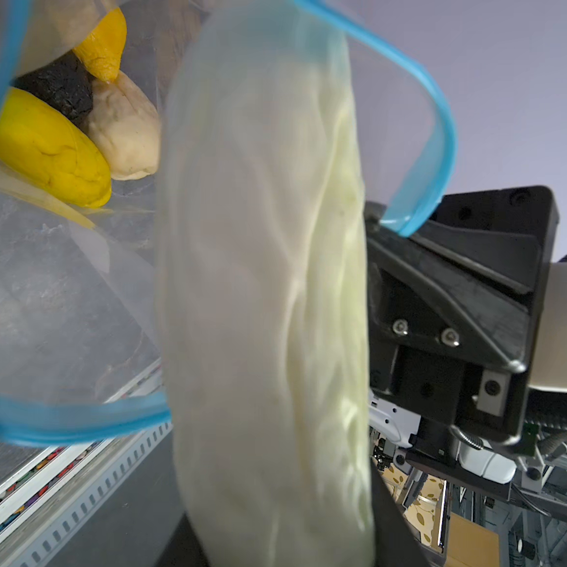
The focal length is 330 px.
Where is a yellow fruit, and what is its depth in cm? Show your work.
Pixel: (100, 47)
Edge pixels: (87, 70), (126, 30)
Apparent size = √((126 − 87)² + (70 − 30)²) = 56 px
Actual size ≈ 4.6 cm
Distance from the camera = focal length × actual size ÷ apparent size = 330 × 4.6 ÷ 56 = 27.1 cm
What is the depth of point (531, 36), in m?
0.47
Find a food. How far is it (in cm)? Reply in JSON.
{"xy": [123, 125], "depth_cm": 27.8}
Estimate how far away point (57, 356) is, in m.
0.33
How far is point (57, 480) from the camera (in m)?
0.36
